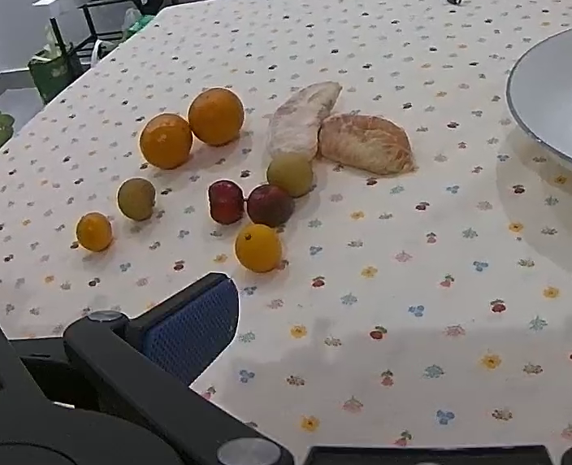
> How far away from the viewer does the spot at pixel (569, 246) sit? Roughly is fine. Write numbers in words.
twenty-eight centimetres
> What's the distance from my viewpoint to the spot at pixel (472, 273)? Roughly is fine. Write numbers in words.
twenty-nine centimetres
> Tell me the distance from the viewpoint to the spot at pixel (544, 176). Roughly is fine. Write numbers in words.
thirty-three centimetres
> Give me the depth of the spot at pixel (80, 315). Roughly is fine. Write numbers in words.
thirty-four centimetres
> Estimate depth: the spot at pixel (157, 9). Roughly is fine. Write numbers in words.
two hundred two centimetres
